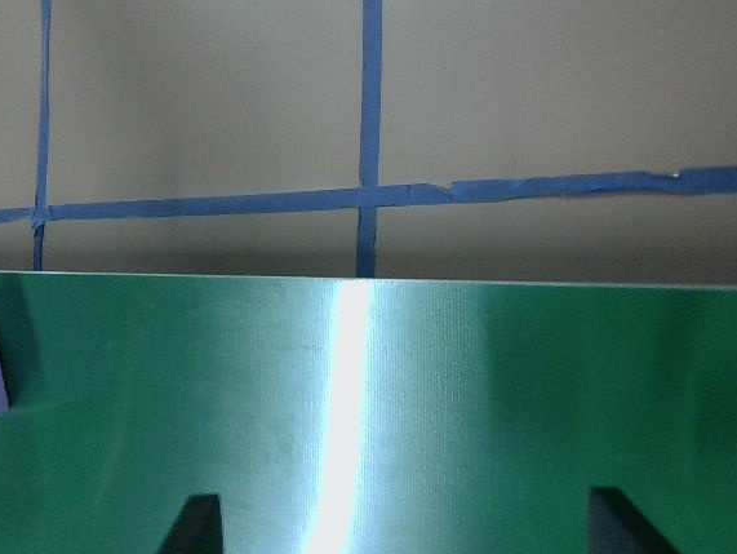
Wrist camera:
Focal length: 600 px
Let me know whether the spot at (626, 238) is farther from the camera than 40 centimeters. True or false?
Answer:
False
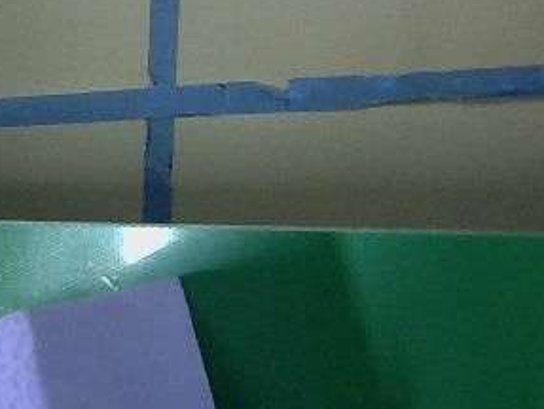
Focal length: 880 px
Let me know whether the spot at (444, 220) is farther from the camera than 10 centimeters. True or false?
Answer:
True
